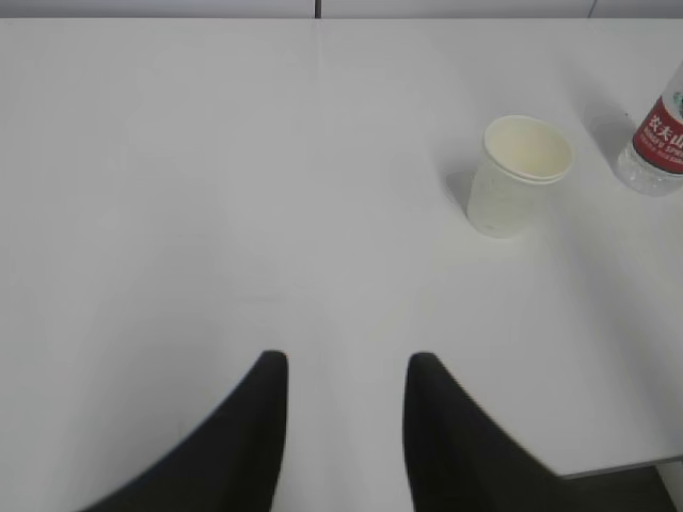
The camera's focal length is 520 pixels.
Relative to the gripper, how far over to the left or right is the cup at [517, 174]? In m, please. Right: 0.124 metres.
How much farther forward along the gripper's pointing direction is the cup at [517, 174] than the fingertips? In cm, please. About 27.6 centimetres.
